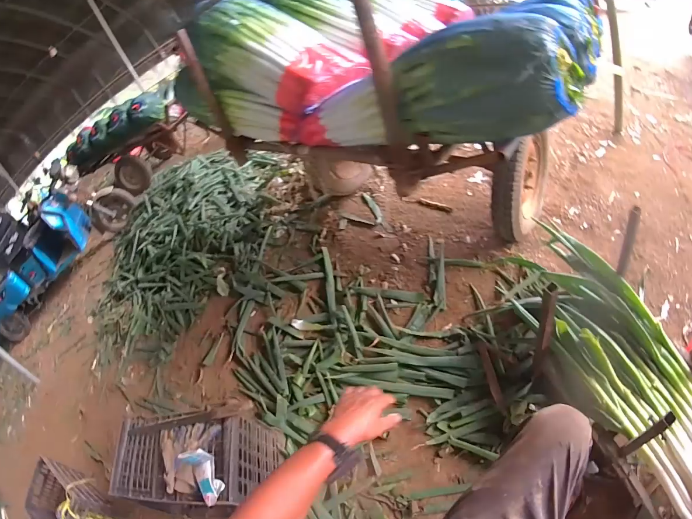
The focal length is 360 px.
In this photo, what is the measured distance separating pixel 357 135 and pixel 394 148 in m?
0.14

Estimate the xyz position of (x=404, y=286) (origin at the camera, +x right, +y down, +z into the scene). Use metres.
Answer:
(0.212, 0.096, 1.296)

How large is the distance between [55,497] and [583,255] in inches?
83.82

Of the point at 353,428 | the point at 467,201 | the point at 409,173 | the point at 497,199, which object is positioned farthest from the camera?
the point at 467,201

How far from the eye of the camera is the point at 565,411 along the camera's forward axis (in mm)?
416

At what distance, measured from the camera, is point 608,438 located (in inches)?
23.23

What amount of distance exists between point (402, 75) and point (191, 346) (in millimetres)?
1341

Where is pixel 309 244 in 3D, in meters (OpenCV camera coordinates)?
(-0.164, -0.068, 1.632)

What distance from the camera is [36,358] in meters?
1.84

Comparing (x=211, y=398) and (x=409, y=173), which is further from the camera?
(x=211, y=398)

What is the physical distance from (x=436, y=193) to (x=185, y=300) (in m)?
1.32

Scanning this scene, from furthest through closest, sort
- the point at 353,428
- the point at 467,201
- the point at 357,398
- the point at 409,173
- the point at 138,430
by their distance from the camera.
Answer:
1. the point at 467,201
2. the point at 138,430
3. the point at 409,173
4. the point at 357,398
5. the point at 353,428

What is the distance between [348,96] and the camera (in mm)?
789

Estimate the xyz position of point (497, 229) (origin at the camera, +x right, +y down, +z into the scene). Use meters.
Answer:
(0.511, -0.103, 1.136)

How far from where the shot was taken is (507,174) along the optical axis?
98.1 cm

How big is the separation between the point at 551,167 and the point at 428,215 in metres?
0.63

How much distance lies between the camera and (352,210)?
170.1cm

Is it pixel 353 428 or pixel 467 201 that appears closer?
pixel 353 428

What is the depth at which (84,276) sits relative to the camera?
7.898 ft

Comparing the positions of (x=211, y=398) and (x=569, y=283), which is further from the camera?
(x=211, y=398)

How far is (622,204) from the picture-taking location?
1.14 metres

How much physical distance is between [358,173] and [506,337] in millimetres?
1068

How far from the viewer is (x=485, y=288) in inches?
45.19
